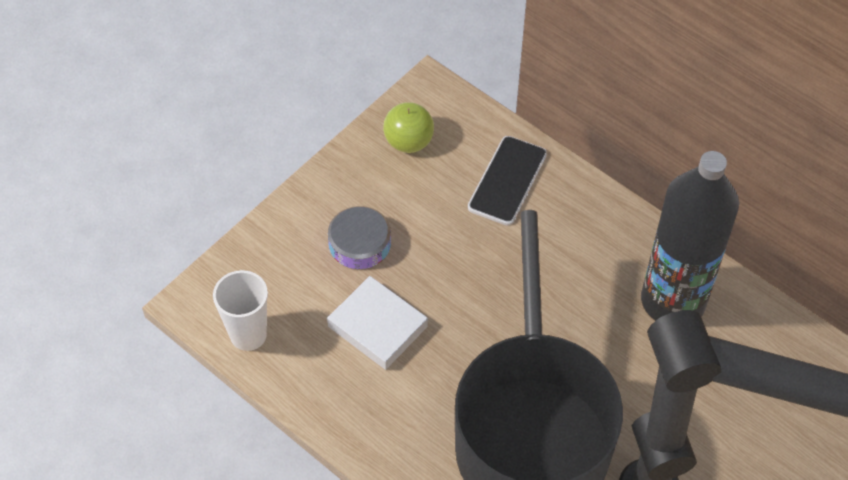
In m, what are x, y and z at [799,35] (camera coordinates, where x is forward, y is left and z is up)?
(1.986, -0.513, 0.280)

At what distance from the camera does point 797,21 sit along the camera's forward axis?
197.0 centimetres

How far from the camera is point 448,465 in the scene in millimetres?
1806

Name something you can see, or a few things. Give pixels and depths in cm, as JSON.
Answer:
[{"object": "phone", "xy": [507, 180], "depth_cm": 203.3}, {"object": "bottle", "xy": [690, 239], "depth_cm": 174.0}]

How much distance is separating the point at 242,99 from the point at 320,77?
16.6cm

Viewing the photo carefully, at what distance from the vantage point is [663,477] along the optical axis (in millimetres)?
1656

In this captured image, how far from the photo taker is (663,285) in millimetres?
1846

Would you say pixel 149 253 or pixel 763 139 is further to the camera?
pixel 149 253

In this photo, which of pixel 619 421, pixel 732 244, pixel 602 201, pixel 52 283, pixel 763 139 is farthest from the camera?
pixel 52 283

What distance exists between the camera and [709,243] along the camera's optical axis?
1.745 m

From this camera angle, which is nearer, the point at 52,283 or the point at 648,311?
the point at 648,311

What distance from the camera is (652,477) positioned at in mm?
1648

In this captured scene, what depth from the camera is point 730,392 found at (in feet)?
6.112

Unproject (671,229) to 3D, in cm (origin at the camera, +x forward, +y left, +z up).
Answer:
(175.1, -29.8, 1.3)

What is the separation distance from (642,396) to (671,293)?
0.137 m

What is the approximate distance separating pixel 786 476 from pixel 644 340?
250 mm

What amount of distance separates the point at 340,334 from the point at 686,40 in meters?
0.700

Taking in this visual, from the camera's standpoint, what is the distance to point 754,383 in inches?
57.62
